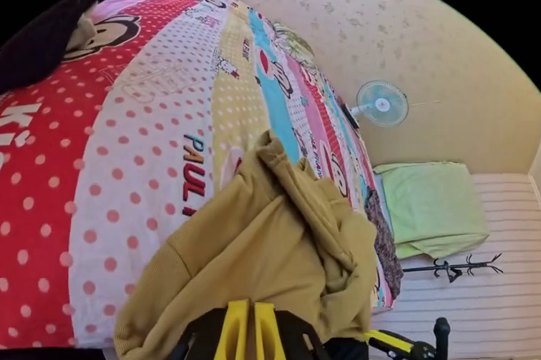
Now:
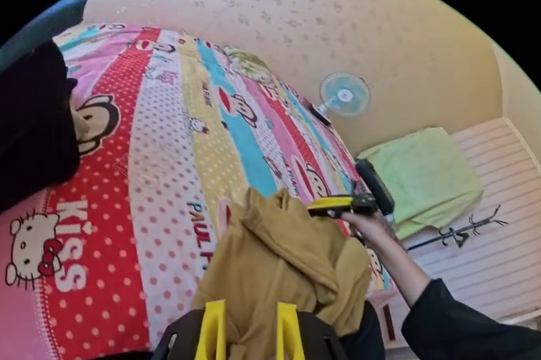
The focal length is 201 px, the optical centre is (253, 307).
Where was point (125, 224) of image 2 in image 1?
[76, 139]
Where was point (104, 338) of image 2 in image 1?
[3, 322]
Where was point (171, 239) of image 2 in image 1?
[141, 175]
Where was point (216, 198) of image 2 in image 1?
[228, 144]
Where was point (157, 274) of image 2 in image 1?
[100, 226]
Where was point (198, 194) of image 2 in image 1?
[204, 130]
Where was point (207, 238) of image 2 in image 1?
[201, 191]
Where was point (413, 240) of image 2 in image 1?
[406, 263]
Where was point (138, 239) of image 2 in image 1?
[87, 163]
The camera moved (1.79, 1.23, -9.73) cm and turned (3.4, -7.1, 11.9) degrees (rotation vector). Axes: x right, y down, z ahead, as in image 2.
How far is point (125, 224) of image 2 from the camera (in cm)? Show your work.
Match in image 1: (76, 139)
Lens distortion: too large to triangulate
Depth by eye ≈ 18.8 cm
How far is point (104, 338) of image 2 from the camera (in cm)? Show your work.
Match in image 1: (3, 322)
Lens distortion: too large to triangulate
Depth by eye ≈ 17.3 cm
